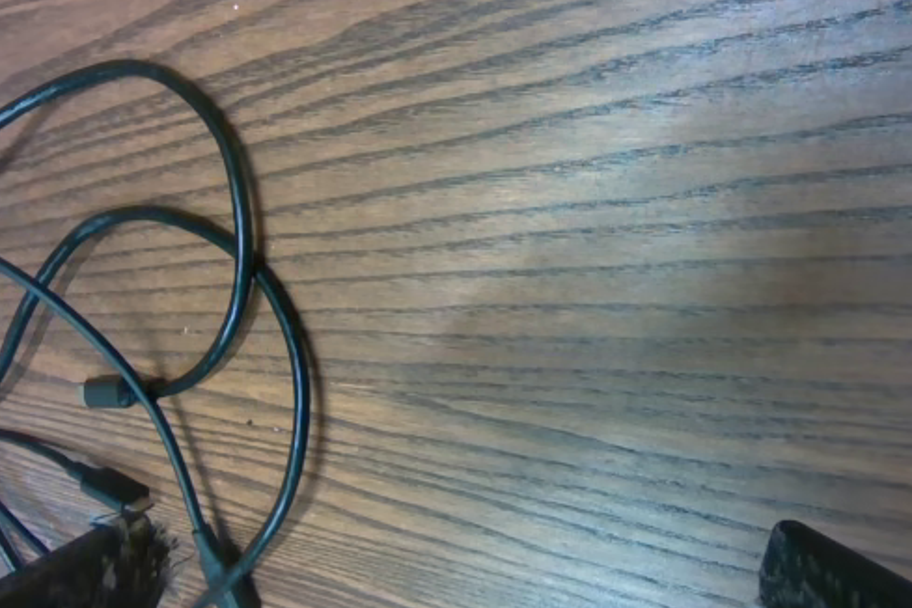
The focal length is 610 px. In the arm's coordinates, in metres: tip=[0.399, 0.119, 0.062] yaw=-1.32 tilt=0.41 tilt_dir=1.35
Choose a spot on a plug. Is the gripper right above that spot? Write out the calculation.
Plug: pixel (239, 607)
Spot straight below the gripper: (570, 402)
Offset right in the picture ~ -0.116 m
Offset up in the picture ~ -0.095 m
Picture right, in the arm's axes = (cos(yaw), sin(yaw)) = (cos(-1.32), sin(-1.32)) = (0.248, -0.969)
Picture up, in the arm's axes = (-sin(yaw), cos(yaw)) = (0.969, 0.248)
Move = offset right * picture right + offset up * picture up = -0.116 * (0.248, -0.969) + (-0.095) * (0.969, 0.248) = (-0.121, 0.089) m
Target = tip + move = (0.399, 0.119) + (-0.121, 0.089) = (0.278, 0.208) m
Length of the move = sqrt((-0.121)**2 + 0.089**2) = 0.150 m
Lined up (within 0.02 m)? 0.150 >= 0.02, so no
